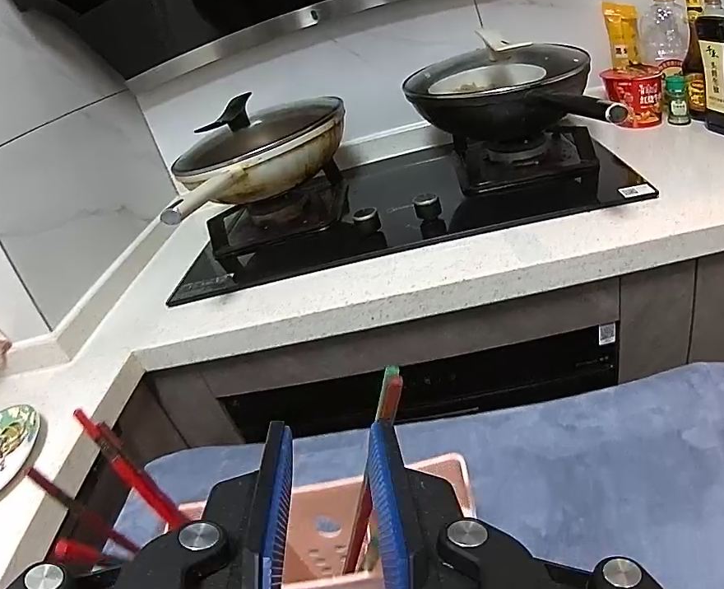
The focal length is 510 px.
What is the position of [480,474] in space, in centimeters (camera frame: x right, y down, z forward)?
(10.5, 15.6, 41.9)

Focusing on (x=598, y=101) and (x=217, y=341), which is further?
(x=217, y=341)

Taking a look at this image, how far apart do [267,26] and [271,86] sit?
0.512ft

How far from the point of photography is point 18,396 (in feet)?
2.193

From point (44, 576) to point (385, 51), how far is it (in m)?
1.093

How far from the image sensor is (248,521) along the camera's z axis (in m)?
0.083

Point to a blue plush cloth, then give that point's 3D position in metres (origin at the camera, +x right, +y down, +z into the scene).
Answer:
(655, 501), at (0.238, 0.161, 0.335)

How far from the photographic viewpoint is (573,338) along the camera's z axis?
64.7cm

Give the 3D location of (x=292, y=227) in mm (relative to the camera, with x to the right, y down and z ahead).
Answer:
(-116, -113, 851)

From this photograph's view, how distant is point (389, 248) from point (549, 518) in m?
0.429

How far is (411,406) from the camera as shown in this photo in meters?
0.724

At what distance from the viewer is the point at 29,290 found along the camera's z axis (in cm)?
66.4

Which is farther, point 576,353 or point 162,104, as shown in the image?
point 162,104

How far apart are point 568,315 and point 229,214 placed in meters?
0.576

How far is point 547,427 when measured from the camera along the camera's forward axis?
43.8 centimetres

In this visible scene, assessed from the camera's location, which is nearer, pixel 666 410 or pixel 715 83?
pixel 666 410

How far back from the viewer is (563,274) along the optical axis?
0.578 metres

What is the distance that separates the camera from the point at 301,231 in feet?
2.739
